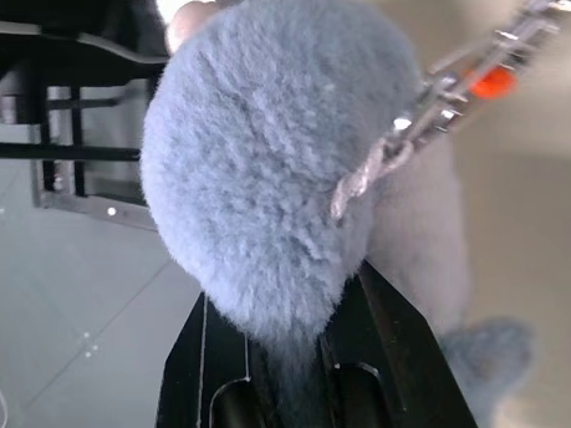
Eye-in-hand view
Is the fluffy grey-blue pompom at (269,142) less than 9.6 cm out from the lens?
Yes
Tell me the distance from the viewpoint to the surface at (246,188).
6.8 cm
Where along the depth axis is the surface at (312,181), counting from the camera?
6.9 cm
